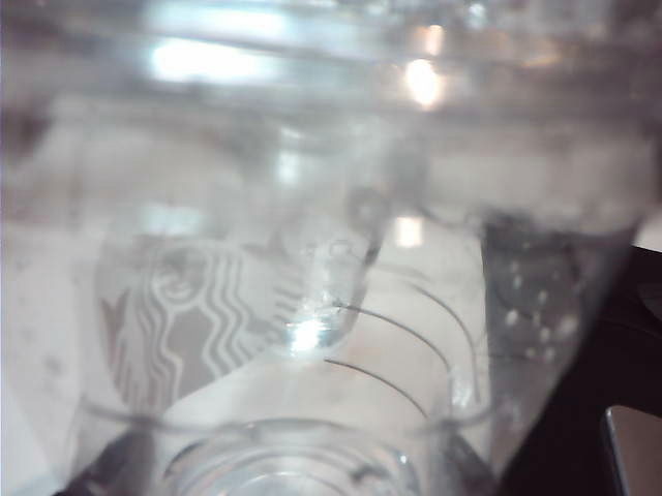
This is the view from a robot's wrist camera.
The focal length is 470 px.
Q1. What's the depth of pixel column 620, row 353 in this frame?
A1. 294 millimeters

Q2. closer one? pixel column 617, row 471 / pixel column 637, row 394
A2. pixel column 617, row 471

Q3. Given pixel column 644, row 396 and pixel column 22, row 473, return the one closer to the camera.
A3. pixel column 22, row 473

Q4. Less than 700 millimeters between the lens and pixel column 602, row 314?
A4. yes

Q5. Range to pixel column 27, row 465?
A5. 165 millimeters

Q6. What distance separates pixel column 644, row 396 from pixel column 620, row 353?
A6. 38 millimeters

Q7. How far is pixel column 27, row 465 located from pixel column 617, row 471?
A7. 220 millimeters

